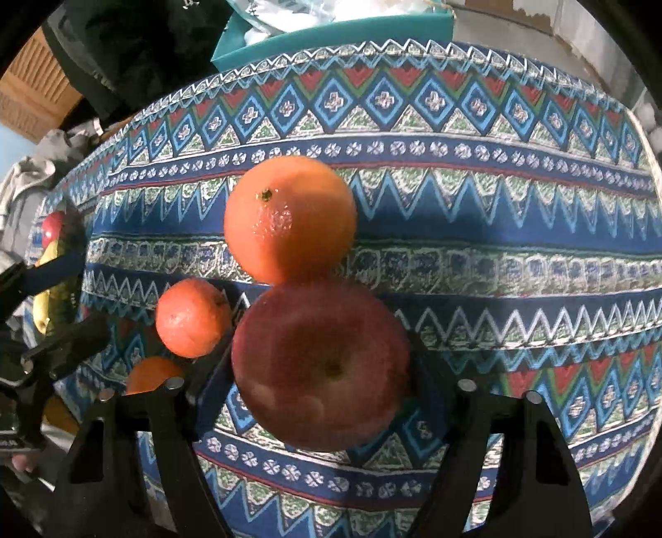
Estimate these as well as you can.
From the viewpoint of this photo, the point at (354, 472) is 0.106 metres away.
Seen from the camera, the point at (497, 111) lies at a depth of 0.125 metres.
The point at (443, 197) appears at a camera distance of 0.135 metres.
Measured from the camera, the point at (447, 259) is 0.129 metres away.
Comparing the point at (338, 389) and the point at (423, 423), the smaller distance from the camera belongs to the point at (338, 389).
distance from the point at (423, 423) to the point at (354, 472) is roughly 0.047 metres
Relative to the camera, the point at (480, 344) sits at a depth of 0.113 metres.
